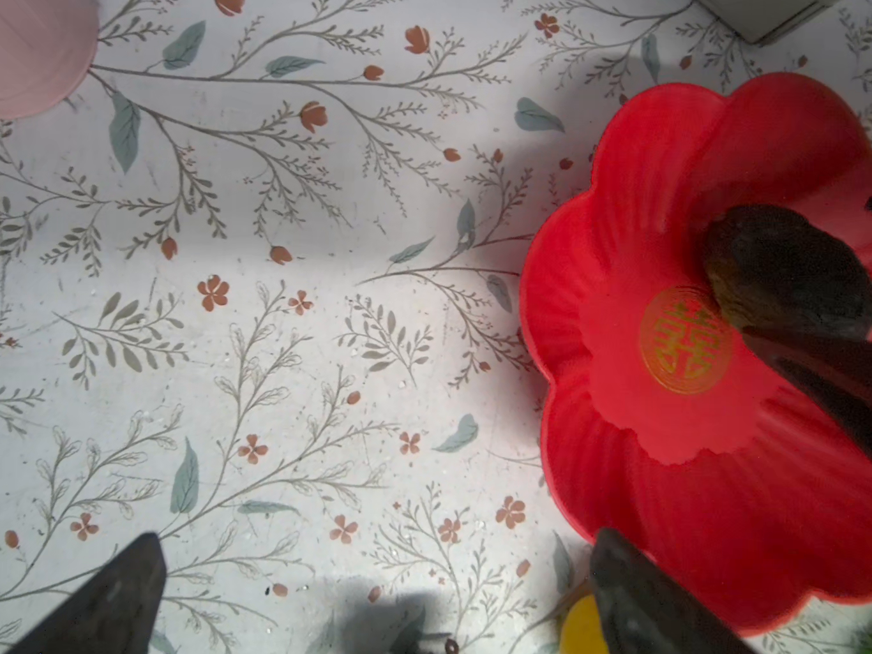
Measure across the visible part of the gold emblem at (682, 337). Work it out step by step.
Real span ≈ 6.0 cm
Edge pixels: (655, 297), (714, 384)
Span in pixels = √((714 − 655)² + (384 − 297)²) = 105 px
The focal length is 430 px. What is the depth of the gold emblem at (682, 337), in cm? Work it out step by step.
Distance = focal length × real span ÷ span in pixels = 430 × 6.0 ÷ 105 = 24.6 cm
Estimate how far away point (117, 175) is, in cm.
22.4
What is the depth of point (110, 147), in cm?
22.4
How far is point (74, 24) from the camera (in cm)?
20.7
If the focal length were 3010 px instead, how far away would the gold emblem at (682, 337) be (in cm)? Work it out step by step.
Distance = focal length × real span ÷ span in pixels = 3010 × 6.0 ÷ 105 = 172.0 cm
